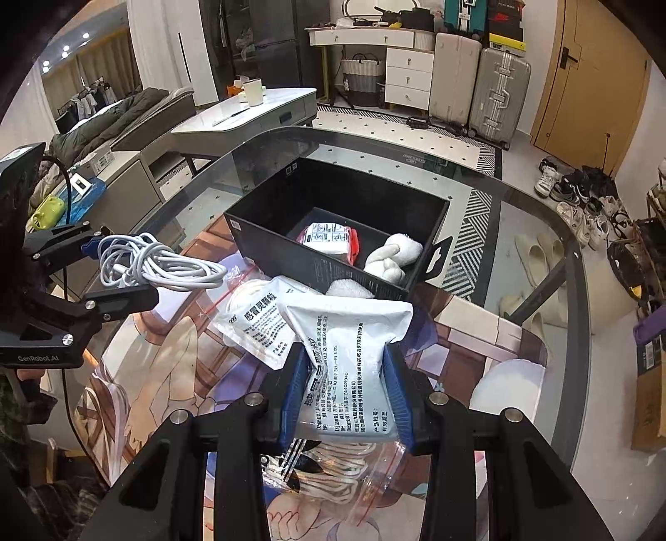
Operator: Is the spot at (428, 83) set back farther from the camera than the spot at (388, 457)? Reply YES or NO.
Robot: YES
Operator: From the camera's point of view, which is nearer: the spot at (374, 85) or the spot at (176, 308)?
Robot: the spot at (176, 308)
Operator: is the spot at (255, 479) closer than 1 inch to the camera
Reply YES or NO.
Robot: NO
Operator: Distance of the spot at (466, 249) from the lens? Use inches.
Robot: 33.2 inches
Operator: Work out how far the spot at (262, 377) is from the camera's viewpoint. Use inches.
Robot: 8.0 inches
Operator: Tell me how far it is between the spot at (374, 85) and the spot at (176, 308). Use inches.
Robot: 82.7 inches
